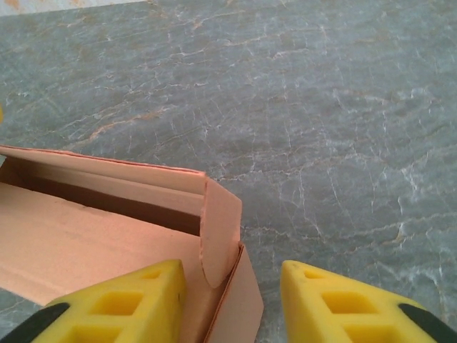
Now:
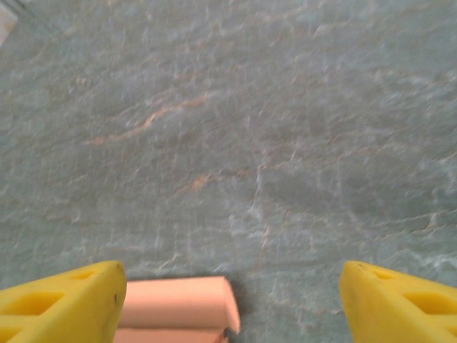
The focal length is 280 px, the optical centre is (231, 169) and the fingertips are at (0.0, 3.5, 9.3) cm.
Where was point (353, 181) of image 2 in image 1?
[317, 192]
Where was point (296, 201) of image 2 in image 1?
[256, 214]
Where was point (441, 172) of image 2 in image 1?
[404, 180]
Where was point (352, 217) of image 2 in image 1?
[318, 230]
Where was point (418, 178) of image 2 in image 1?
[382, 187]
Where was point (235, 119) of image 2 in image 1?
[191, 132]
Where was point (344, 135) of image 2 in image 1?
[305, 147]
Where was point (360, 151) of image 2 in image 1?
[322, 162]
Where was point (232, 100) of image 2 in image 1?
[189, 114]
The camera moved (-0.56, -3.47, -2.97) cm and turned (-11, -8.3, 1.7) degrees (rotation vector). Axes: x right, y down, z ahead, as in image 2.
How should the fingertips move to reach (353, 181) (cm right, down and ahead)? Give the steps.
Same point in image 1: (317, 192)
Lens distortion: small
Without the rotation = (317, 192) rotated by (11, 8.3, -1.7) degrees = (364, 134)
Shift in y = 134 - 181 = -47 px
Pixels from centre = 134 - 169 = -35 px
Depth = (focal length * move down - pixels from centre * move ahead) / shift = (280 * (-3.47) - (-35) * (-2.97)) / (-47) = (-971.6 - 103.95) / (-47) = -1075.55 / (-47) = 22.9 cm
Right of the camera = (x - centre x) * depth / focal length = (353 - 231) * 22.9 / 280 = 10.0 cm
Down from the camera = (y - centre y) * depth / focal length = (181 - 169) * 22.9 / 280 = 1.0 cm
Offset = (right, down, depth) - fingertips = (10.0, 1.0, 22.9) - (0.0, 3.5, 9.3) = (10.0, -2.5, 13.6) cm
If I closed now, would that point be between the fingertips? no
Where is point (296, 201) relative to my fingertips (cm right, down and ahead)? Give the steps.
Same point in image 1: (256, 214)
Lens distortion: small
Without the rotation = (256, 214) rotated by (11, 8.3, -1.7) degrees = (298, 159)
Shift in y = 159 - 201 = -42 px
Pixels from centre = 159 - 169 = -10 px
Depth = (focal length * move down - pixels from centre * move ahead) / shift = (280 * (-3.47) - (-10) * (-2.97)) / (-42) = (-971.6 - 29.7) / (-42) = -1001.3 / (-42) = 23.8 cm
Right of the camera = (x - centre x) * depth / focal length = (296 - 231) * 23.8 / 280 = 5.5 cm
Down from the camera = (y - centre y) * depth / focal length = (201 - 169) * 23.8 / 280 = 2.7 cm
Offset = (right, down, depth) - fingertips = (5.5, 2.7, 23.8) - (0.0, 3.5, 9.3) = (5.5, -0.8, 14.5) cm
If I closed now, would that point be between the fingertips? no
